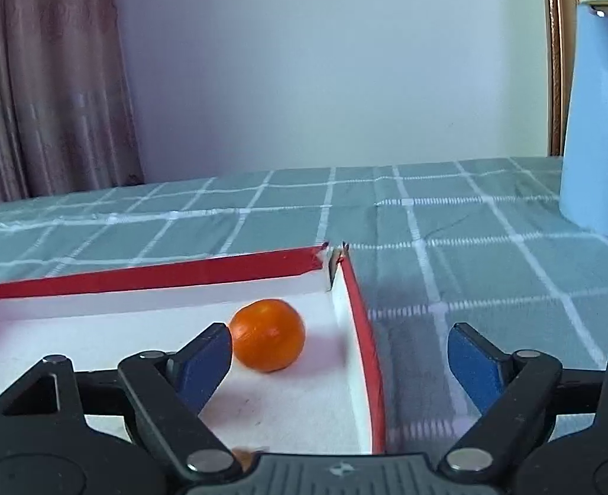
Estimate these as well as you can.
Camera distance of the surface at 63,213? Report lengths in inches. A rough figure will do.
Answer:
It's about 23 inches away.
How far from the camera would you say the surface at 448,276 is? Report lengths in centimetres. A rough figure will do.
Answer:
Estimated at 32 centimetres.
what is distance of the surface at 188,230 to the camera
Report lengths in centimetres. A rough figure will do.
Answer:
Its depth is about 47 centimetres.
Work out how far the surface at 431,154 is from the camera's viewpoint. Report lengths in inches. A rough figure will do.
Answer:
It's 41 inches away.
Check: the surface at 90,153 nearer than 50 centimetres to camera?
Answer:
No
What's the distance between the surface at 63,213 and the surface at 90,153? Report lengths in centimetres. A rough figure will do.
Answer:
75 centimetres
